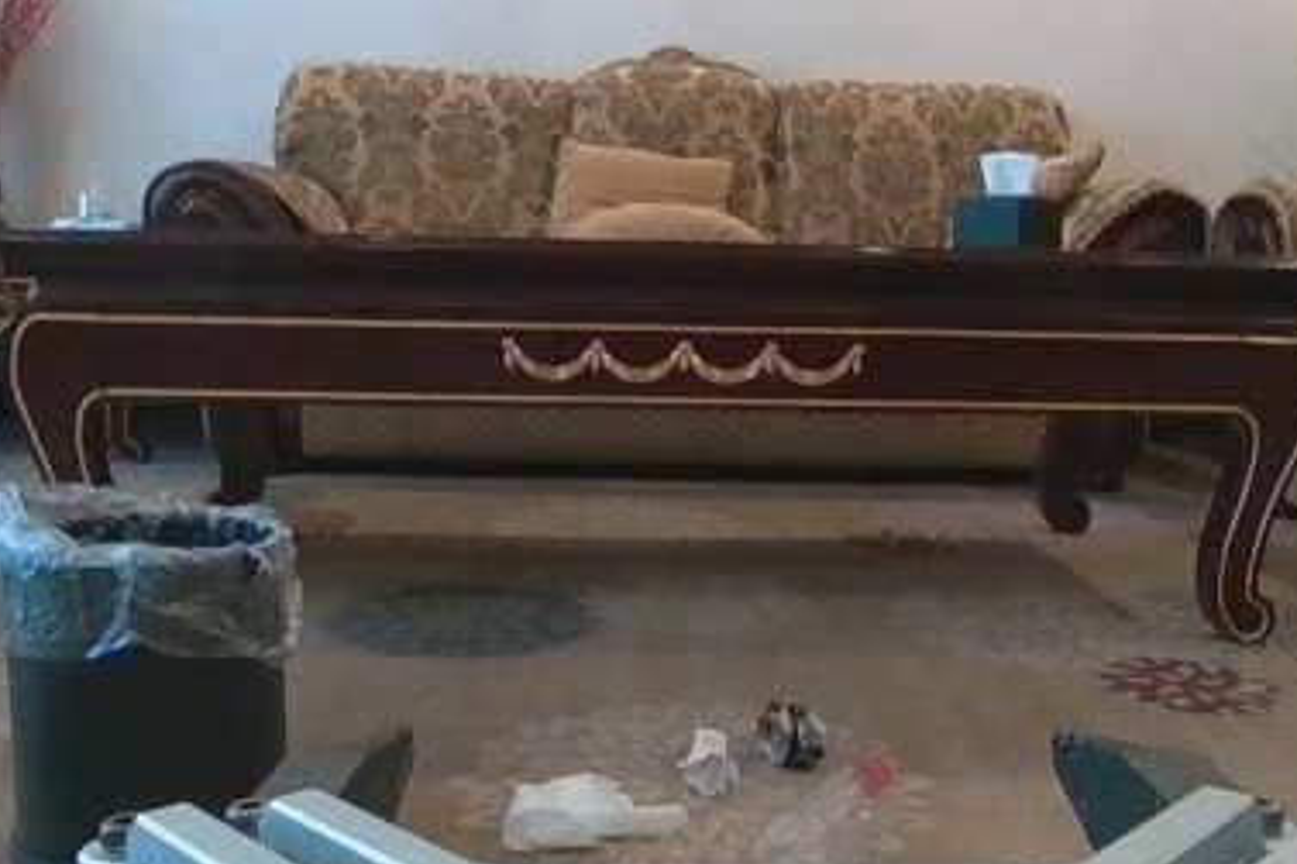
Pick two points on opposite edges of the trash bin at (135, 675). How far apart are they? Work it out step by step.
Physical size ~ 20.6 cm
Endpoints: (12, 691), (285, 657)
Size in the image = sqrt((285 - 12)**2 + (691 - 657)**2) = 275 px
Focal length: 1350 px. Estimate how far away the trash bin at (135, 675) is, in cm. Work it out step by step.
Depth = focal length * physical size / size in the image = 1350 * 20.6 / 275 = 101.1 cm
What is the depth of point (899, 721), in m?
1.476
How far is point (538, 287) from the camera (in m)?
1.681
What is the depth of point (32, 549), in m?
1.033
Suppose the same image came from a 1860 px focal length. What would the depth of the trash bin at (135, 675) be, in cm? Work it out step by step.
Depth = focal length * physical size / size in the image = 1860 * 20.6 / 275 = 139.3 cm
